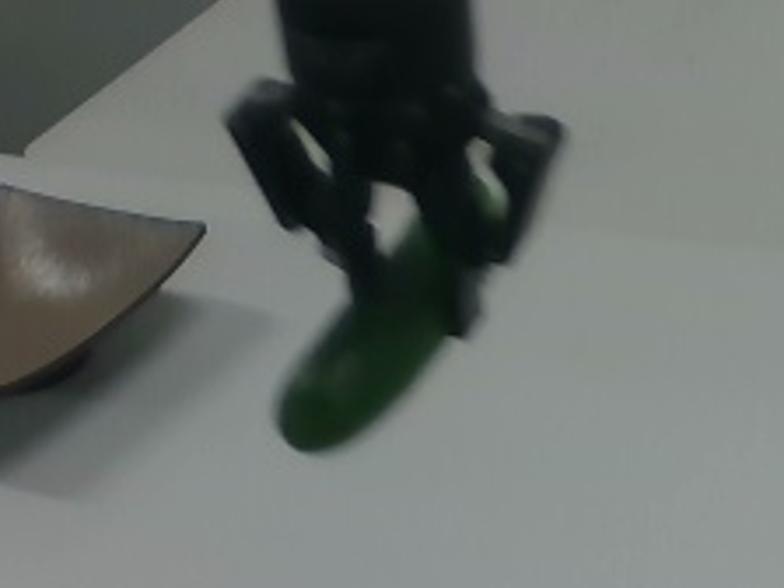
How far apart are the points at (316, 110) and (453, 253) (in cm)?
7.8
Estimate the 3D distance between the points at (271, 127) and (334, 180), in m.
0.036
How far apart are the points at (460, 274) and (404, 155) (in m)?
0.066
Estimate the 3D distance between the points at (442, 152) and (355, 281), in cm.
8.5
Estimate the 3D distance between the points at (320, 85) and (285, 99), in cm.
5.0
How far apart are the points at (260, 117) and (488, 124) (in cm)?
9.8
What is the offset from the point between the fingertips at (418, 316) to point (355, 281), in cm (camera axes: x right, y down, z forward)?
-2.5, -1.4, -1.5
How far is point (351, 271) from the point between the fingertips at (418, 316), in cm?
3.7
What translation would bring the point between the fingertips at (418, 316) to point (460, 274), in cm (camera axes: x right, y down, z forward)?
1.8, -1.7, -3.3
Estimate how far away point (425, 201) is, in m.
0.823
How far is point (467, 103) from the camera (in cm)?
79.8
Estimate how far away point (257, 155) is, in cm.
84.7
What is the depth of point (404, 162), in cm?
81.1
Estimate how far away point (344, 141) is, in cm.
81.6
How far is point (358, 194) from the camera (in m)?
0.846
